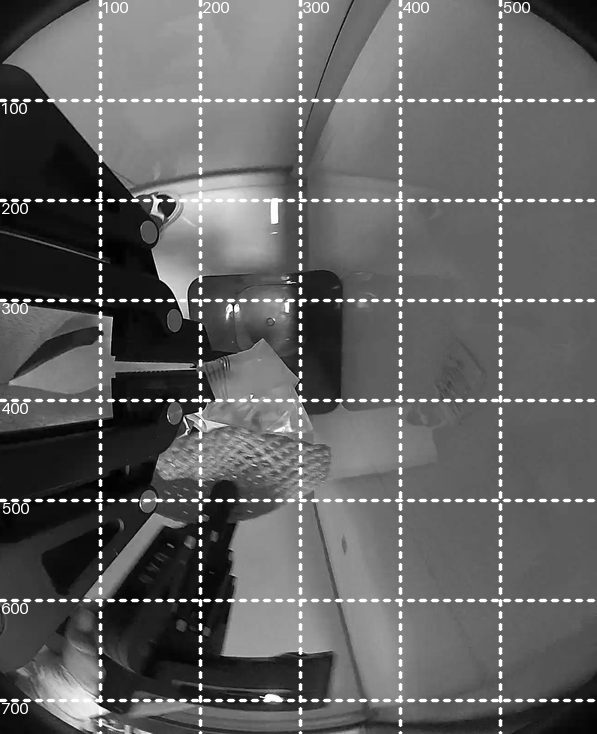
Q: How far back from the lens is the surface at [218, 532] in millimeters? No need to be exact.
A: Around 133 millimetres
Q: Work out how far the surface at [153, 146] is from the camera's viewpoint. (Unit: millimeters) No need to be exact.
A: Around 322 millimetres
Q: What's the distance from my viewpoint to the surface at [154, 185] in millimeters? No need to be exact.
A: Around 513 millimetres
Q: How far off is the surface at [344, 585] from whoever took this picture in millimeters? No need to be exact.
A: Around 412 millimetres
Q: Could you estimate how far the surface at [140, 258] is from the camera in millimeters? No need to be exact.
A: Around 66 millimetres
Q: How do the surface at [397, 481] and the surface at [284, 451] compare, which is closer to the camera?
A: The surface at [284, 451]
